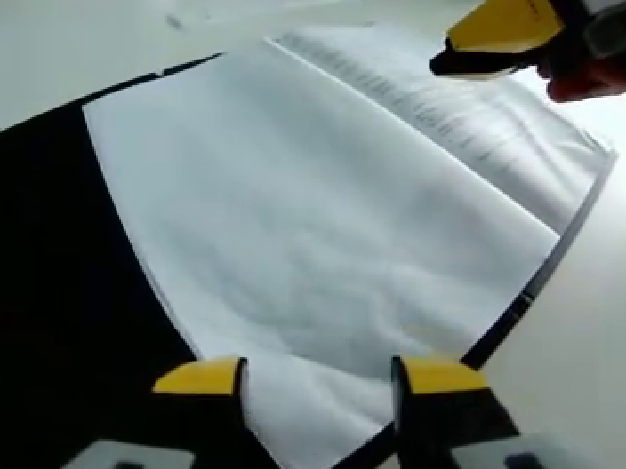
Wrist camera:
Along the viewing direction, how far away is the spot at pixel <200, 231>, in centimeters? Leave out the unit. 17.9
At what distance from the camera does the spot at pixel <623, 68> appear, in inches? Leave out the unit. 5.0
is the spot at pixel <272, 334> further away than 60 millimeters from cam Yes.
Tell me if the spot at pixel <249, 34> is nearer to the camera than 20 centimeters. No.
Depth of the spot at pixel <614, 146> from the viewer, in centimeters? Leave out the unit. 28.2
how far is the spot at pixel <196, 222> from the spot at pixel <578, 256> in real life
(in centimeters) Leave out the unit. 22.0
